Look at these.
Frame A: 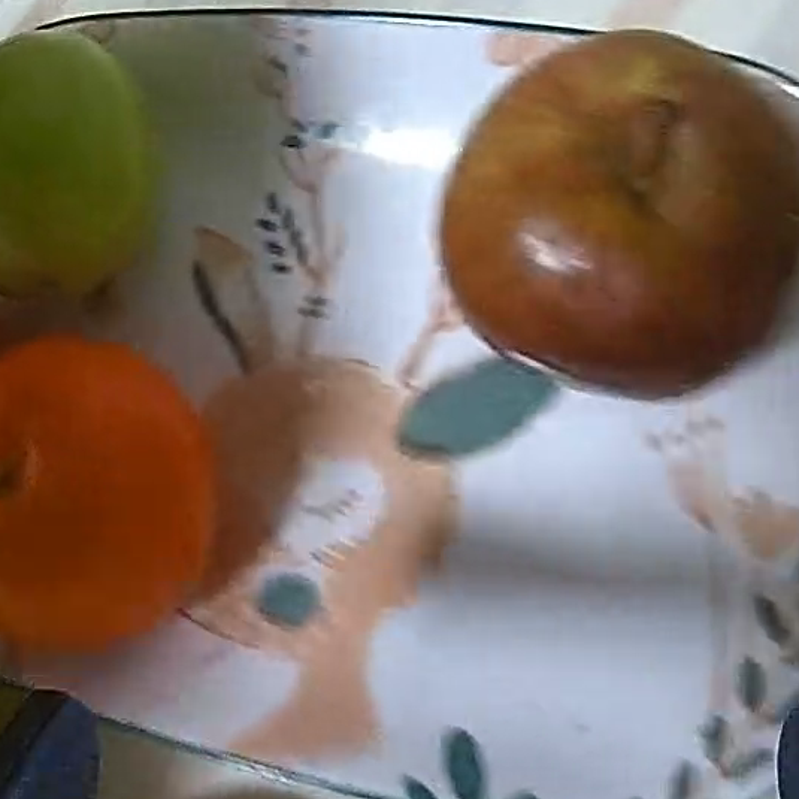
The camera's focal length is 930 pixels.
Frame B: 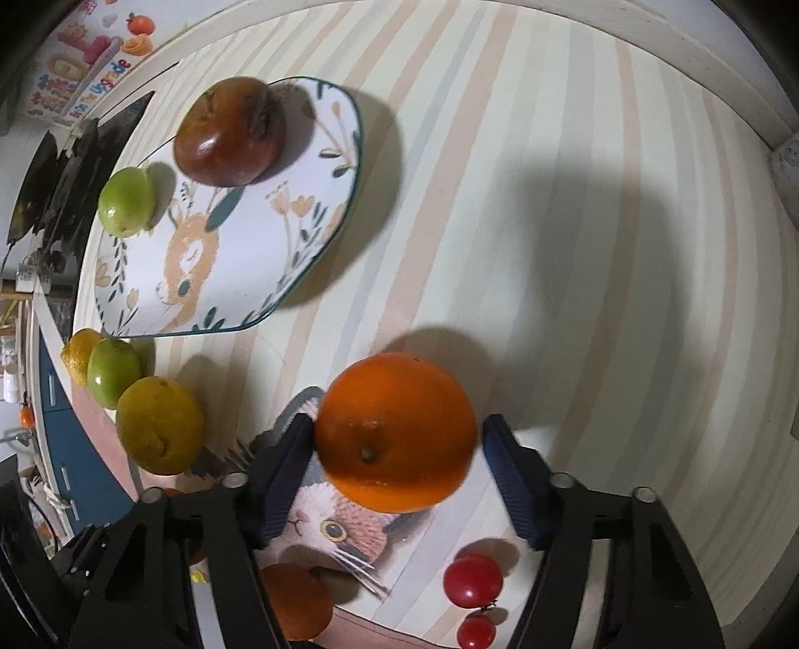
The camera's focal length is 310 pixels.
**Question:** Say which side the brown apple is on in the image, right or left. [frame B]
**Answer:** Left.

